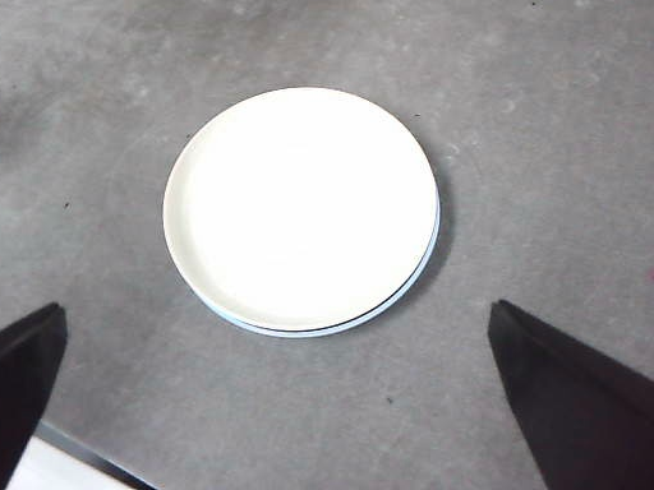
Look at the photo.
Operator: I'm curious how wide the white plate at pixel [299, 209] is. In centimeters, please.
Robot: 20.4 centimeters
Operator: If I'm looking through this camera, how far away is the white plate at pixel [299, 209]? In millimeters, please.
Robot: 454 millimeters
